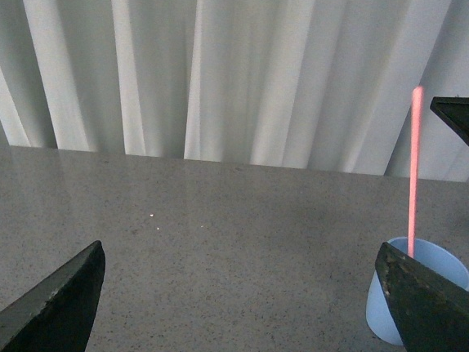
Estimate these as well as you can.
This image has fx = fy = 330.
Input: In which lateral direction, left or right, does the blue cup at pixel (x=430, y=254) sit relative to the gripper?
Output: Confirmed: right.
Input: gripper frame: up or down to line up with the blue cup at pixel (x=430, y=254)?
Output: It's down in the gripper's frame.
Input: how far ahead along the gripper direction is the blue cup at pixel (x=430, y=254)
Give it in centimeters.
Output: I'd say 18.0 centimeters.
